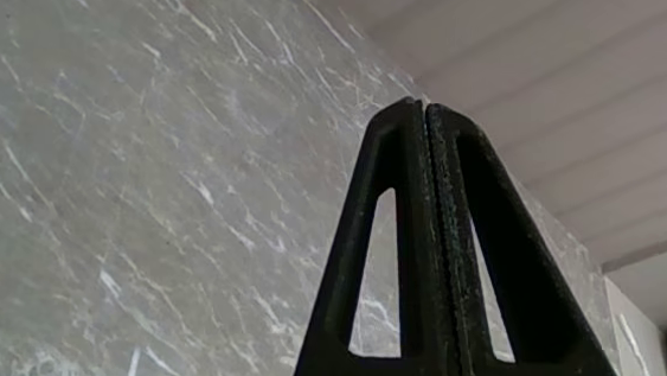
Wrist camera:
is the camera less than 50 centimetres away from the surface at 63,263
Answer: yes
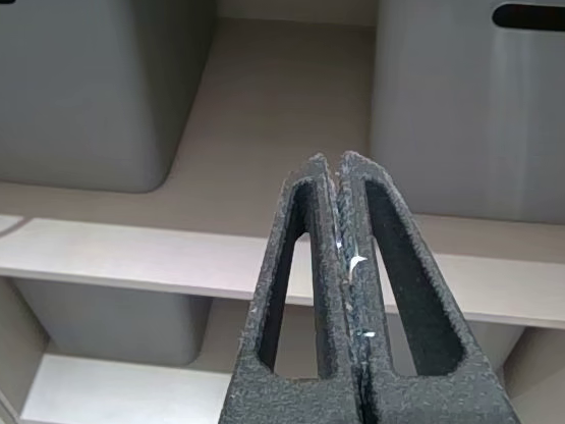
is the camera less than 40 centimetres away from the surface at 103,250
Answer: no
